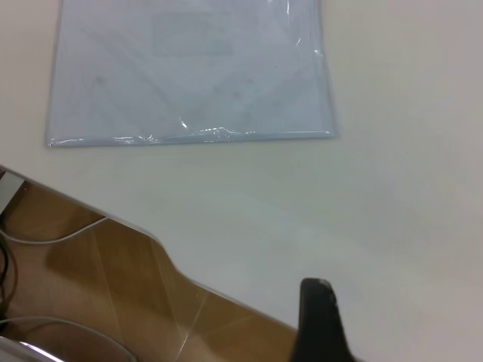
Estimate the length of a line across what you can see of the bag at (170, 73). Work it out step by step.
Real size ≈ 31.8 cm
Edges: (52, 73), (327, 73)
Size in the image = 327 - 52 = 275 px
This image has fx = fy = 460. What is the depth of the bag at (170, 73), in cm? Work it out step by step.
Depth = focal length × real size / size in the image = 460 × 31.8 / 275 = 53.2 cm
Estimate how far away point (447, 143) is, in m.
0.506
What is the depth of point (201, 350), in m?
1.235
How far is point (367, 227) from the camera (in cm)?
47.0
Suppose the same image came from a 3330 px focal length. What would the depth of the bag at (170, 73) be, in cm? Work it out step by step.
Depth = focal length × real size / size in the image = 3330 × 31.8 / 275 = 385.1 cm
